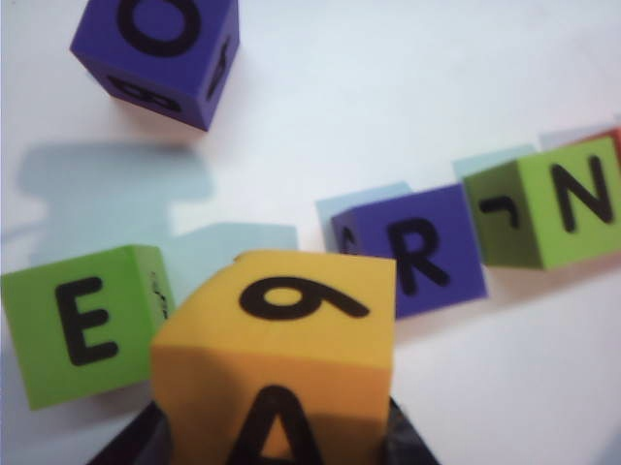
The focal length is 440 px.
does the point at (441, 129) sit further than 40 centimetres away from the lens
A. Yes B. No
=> B
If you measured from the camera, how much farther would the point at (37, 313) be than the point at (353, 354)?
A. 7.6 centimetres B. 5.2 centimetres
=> A
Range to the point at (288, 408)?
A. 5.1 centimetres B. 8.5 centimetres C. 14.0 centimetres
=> B
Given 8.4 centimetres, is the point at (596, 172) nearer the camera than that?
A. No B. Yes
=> A
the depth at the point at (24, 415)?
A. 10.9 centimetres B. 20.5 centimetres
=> B
